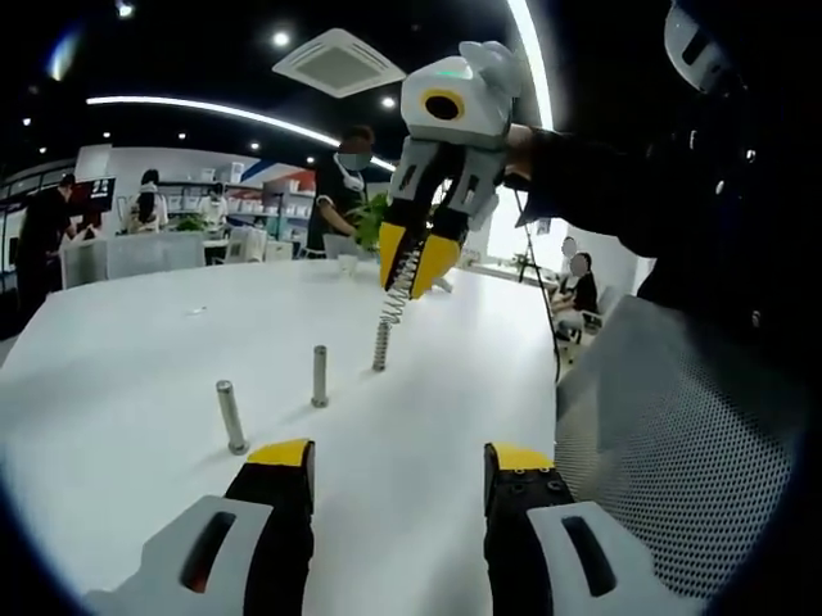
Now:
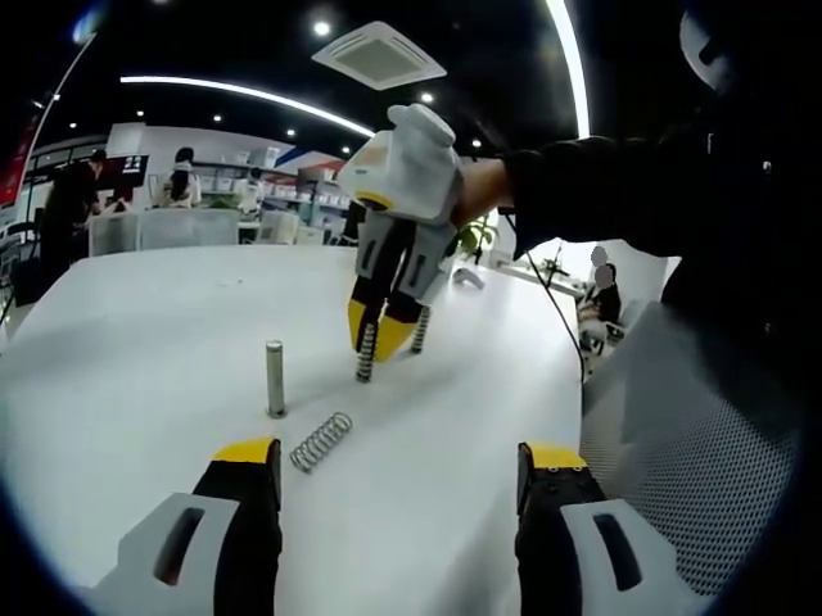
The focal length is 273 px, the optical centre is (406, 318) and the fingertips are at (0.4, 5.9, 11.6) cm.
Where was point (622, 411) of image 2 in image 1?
[598, 408]
